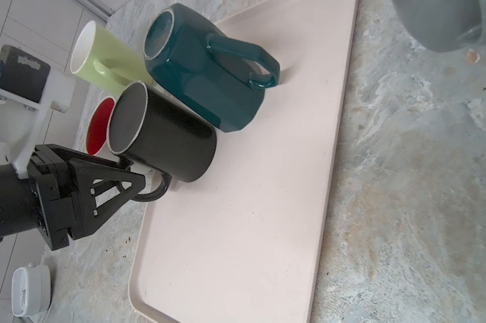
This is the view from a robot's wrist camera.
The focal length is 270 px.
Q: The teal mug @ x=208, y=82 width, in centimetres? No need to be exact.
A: Approximately 7cm.
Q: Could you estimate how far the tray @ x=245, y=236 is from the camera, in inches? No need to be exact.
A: Its depth is about 11in.
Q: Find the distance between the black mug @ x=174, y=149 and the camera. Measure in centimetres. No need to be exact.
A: Estimated at 31cm.
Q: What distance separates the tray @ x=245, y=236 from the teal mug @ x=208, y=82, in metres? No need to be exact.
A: roughly 0.15m
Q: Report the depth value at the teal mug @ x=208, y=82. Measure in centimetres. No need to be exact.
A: I'd say 27cm.
